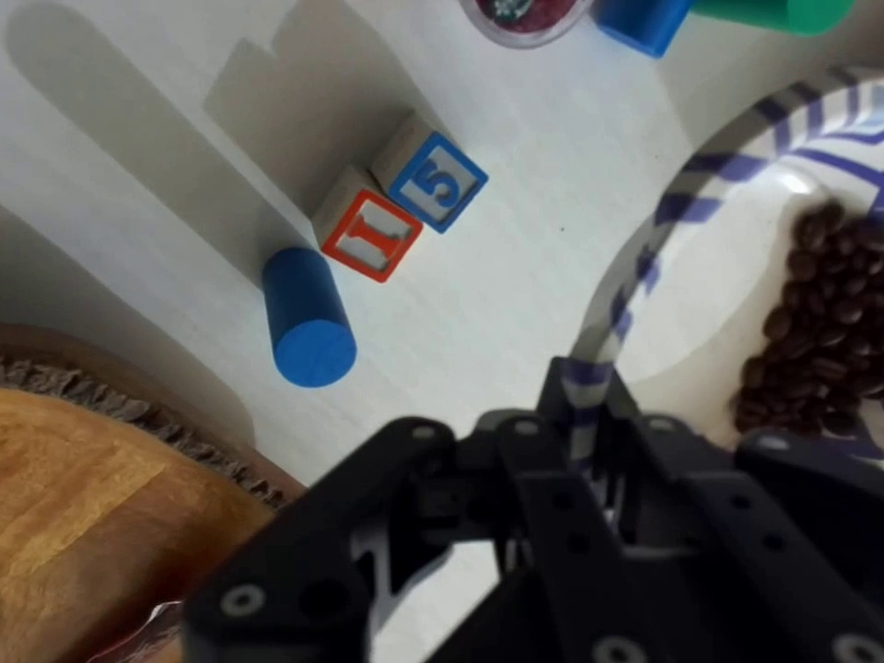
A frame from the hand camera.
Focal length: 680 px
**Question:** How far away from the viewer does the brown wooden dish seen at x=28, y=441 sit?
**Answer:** Roughly 27.2 cm.

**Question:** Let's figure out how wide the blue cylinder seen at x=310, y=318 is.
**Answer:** The blue cylinder seen at x=310, y=318: about 2.7 cm.

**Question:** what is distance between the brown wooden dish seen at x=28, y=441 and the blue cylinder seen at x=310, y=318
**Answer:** Roughly 13.7 cm in a straight line.

